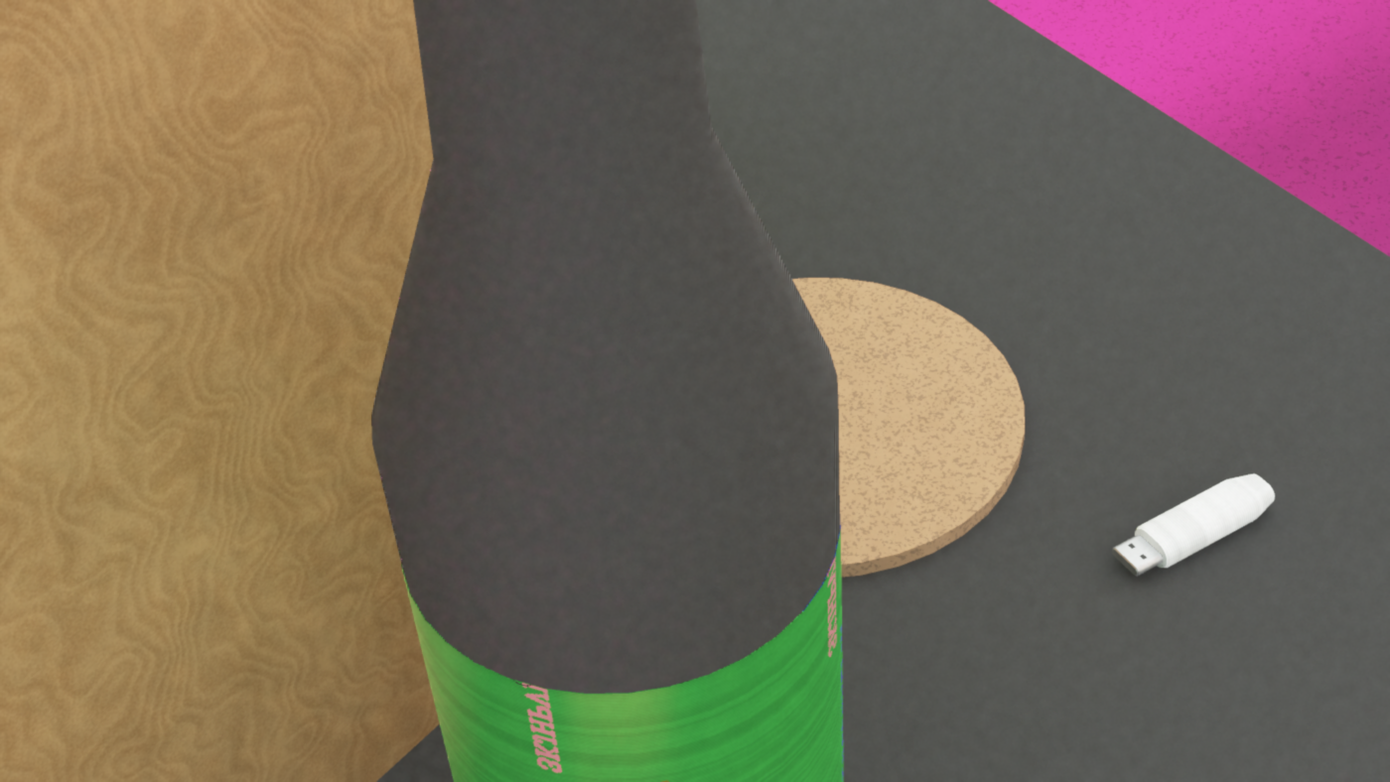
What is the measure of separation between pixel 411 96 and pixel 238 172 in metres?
0.034

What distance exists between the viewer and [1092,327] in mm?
457

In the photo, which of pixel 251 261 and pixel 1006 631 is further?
pixel 1006 631

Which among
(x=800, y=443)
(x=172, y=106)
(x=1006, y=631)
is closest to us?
(x=800, y=443)

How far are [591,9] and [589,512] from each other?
0.060 metres

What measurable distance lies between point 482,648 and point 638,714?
0.85 inches

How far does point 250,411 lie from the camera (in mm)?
302

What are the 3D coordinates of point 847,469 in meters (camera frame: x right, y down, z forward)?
(0.033, 0.017, 0.421)

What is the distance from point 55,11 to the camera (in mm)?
243

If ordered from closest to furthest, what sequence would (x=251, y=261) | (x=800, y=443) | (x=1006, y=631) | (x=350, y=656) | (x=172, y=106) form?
(x=800, y=443) < (x=172, y=106) < (x=251, y=261) < (x=350, y=656) < (x=1006, y=631)

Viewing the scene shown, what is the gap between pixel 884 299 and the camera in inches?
18.22

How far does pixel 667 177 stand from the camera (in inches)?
8.21

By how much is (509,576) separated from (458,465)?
1.5 cm

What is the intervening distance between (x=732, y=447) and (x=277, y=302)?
0.102 m

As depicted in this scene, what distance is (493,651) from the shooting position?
0.788 feet

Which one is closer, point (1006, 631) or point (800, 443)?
point (800, 443)

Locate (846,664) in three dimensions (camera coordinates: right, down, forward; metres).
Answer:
(0.031, 0.055, 0.387)

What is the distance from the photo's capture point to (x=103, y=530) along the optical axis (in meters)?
0.287

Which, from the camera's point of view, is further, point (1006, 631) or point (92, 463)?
point (1006, 631)

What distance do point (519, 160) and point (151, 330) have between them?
3.87 inches

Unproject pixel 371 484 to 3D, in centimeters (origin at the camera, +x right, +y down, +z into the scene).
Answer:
(-5.6, 1.6, 33.4)

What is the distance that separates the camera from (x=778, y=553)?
23.5 cm

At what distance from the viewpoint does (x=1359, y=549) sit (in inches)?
15.79
